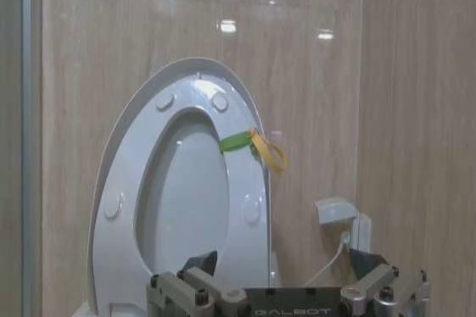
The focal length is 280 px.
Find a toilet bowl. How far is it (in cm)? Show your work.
Position in the image: (176, 200)
Endpoints: (93, 208), (268, 204)
Size in the image = sqrt((268 - 93)^2 + (208 - 204)^2) = 175 px
Actual size: about 38.5 cm
Depth = focal length * actual size / size in the image = 280 * 38.5 / 175 = 61.6 cm
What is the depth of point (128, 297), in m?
0.596
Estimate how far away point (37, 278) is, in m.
0.942
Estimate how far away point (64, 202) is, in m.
0.948
